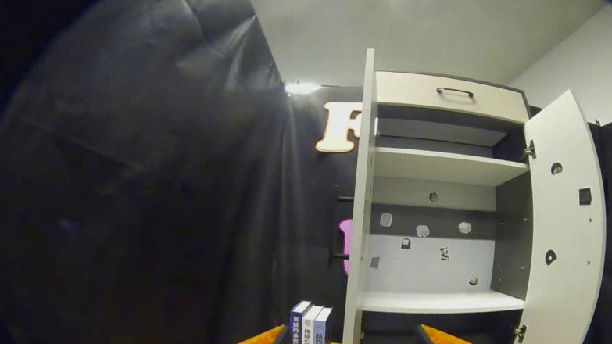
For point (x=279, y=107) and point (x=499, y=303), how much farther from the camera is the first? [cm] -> 76.4 centimetres
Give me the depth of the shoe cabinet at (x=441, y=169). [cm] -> 62.8 centimetres
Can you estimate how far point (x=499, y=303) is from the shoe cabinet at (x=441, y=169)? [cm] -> 45.7 centimetres
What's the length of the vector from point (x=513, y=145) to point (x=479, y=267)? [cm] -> 47.7 centimetres
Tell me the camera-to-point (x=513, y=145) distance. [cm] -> 57.8 centimetres
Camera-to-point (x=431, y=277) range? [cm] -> 64.3 centimetres
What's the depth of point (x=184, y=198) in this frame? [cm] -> 68.1 centimetres
